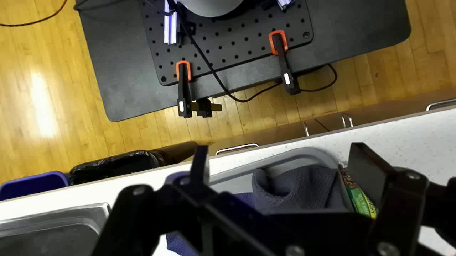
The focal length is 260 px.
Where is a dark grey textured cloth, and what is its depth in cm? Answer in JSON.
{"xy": [298, 190], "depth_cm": 36.6}
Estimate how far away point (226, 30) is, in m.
0.48
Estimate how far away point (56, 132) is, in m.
1.61
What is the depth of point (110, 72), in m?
0.55
